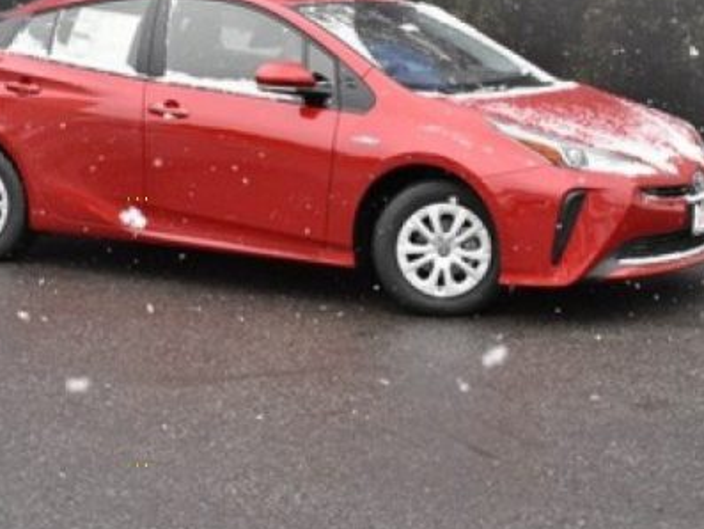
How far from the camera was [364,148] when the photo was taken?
8.64 meters

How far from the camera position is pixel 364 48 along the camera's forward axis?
9.00 meters

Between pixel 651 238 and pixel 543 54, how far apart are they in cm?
482

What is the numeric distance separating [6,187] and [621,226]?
3436 mm

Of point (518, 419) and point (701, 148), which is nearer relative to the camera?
point (518, 419)

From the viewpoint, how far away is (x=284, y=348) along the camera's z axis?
26.5 ft

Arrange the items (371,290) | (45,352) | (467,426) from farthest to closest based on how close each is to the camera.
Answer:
(371,290) → (45,352) → (467,426)

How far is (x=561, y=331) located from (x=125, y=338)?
1924 millimetres

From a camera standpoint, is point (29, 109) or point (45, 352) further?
point (29, 109)

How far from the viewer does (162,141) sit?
9.28 m

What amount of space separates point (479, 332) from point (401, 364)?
70cm

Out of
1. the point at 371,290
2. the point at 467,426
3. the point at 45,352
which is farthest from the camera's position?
the point at 371,290

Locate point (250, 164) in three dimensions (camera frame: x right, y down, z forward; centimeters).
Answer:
(-48, -47, 898)

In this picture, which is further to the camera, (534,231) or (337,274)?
(337,274)

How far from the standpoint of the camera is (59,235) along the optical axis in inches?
436

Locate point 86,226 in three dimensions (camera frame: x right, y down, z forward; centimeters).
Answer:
(-136, -19, 970)

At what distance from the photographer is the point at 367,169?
28.3 feet

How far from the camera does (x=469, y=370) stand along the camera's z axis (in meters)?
7.63

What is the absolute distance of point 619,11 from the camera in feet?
42.6

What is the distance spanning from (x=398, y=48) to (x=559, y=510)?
393 centimetres

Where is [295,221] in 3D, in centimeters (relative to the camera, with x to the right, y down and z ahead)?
(-27, -20, 893)

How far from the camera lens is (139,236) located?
9525mm

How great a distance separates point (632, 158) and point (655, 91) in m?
4.68
